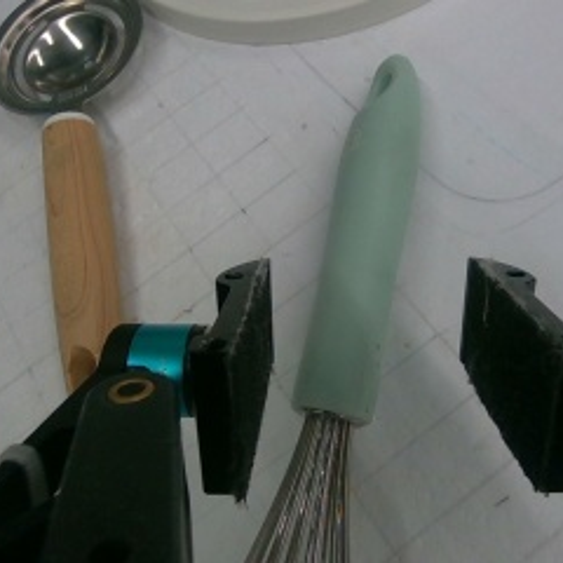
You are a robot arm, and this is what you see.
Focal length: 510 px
1. For my lab report, what is the width of the mint-green handle at (381, 158)?
23 millimeters
2. For this image, determine the depth of the wooden handle at (80, 216).
176 millimeters
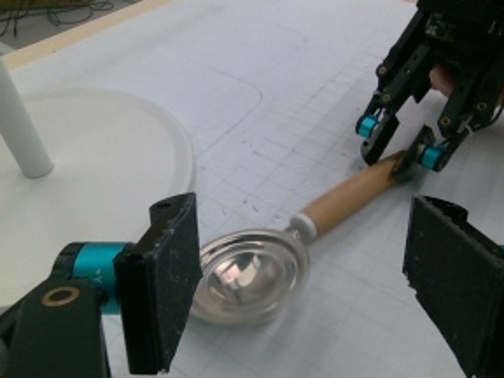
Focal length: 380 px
3. For my lab report, what is the width of the handle at (347, 198)?
21 millimeters
4. For this image, determine the depth of the handle at (347, 198).
244 millimeters
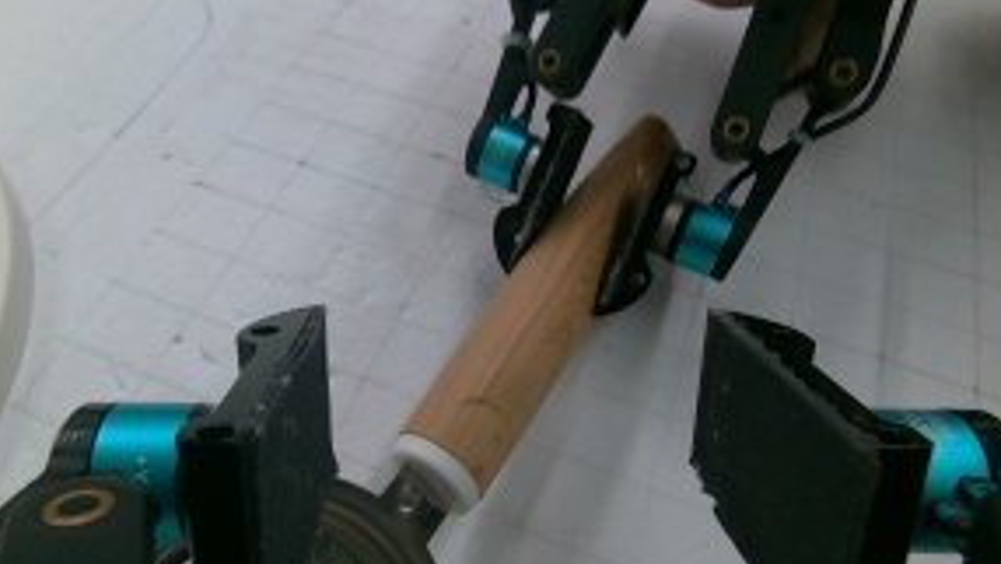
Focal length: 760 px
5. For my lab report, what is the width of the wooden handle?
21 millimeters
6. For this image, determine the depth of the wooden handle.
146 millimeters
